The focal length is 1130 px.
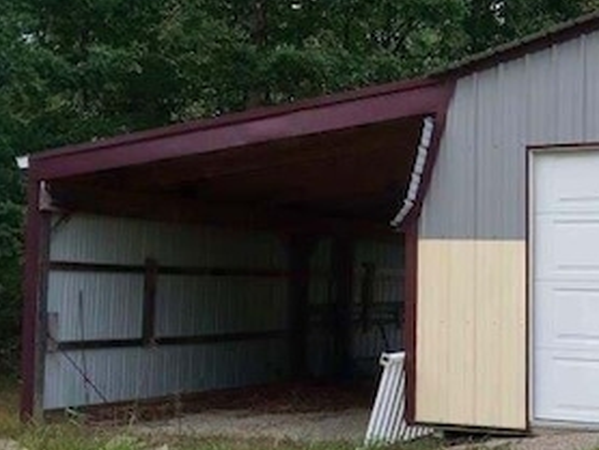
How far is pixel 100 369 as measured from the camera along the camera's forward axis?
10.5 m

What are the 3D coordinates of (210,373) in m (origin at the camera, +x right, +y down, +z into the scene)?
(-0.92, 1.56, 12.10)

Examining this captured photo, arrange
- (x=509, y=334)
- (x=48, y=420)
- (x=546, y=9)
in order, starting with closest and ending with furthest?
(x=509, y=334), (x=48, y=420), (x=546, y=9)

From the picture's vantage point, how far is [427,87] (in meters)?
8.16

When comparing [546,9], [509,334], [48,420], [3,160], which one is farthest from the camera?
[546,9]

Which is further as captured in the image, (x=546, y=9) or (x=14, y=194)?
(x=546, y=9)

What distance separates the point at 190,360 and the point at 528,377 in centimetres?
486

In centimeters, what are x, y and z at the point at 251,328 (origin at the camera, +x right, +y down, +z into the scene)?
(-53, 116, 1287)

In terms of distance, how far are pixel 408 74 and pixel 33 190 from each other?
6.61 meters

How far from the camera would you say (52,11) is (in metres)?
15.2

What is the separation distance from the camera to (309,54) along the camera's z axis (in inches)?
567

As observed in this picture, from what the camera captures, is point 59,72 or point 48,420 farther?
point 59,72

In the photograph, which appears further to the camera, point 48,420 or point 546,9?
point 546,9

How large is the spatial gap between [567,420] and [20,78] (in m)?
8.43

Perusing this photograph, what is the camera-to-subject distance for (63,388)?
10054 mm

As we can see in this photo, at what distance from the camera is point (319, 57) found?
14.4m

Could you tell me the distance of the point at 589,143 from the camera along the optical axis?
7568mm

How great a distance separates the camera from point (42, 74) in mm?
14223

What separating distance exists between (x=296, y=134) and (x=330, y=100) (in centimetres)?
43

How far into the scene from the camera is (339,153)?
32.3 ft

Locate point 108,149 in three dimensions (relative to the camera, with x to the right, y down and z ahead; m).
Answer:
(-1.55, -0.62, 9.52)

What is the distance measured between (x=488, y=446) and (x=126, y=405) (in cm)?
430

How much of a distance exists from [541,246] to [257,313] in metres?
5.74
